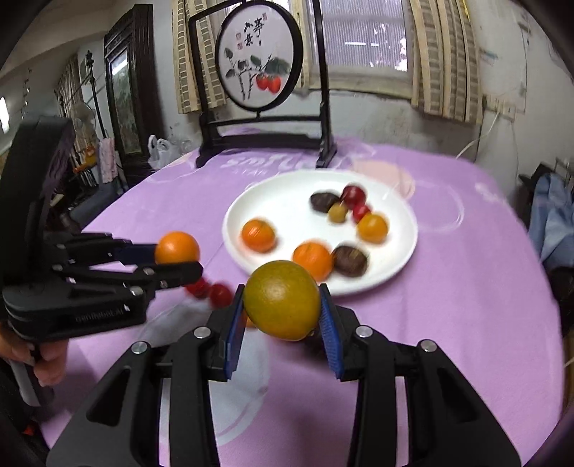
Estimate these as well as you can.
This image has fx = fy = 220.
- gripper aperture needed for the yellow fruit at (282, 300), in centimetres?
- ~3.7 cm
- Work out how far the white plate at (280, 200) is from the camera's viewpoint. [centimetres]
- ~36.1 cm
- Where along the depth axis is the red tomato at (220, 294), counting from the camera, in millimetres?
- ~211 mm
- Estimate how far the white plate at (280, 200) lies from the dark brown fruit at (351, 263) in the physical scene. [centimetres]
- ~18.1 cm
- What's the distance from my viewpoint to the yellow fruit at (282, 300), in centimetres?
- ~9.4 cm
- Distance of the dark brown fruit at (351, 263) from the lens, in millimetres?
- ~222 mm
